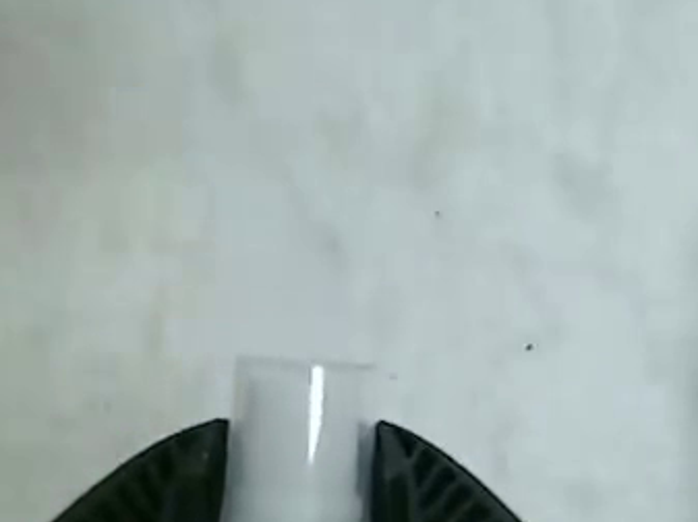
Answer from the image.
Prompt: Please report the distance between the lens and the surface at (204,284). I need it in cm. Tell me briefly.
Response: The range from the camera to the surface at (204,284) is 20.6 centimetres.

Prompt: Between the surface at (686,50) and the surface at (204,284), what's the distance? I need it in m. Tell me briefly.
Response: Between the surface at (686,50) and the surface at (204,284), the distance is 0.109 metres.

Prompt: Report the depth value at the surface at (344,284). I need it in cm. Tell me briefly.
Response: Relative to the camera, the surface at (344,284) sits at a depth of 20.5 centimetres.

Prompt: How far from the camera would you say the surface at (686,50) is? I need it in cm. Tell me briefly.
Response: Looking through the camera, the surface at (686,50) is about 18.5 centimetres away.

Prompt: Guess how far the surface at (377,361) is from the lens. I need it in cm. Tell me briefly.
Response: The surface at (377,361) has a depth from the camera of 21.1 centimetres.

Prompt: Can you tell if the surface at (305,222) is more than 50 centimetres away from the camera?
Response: no

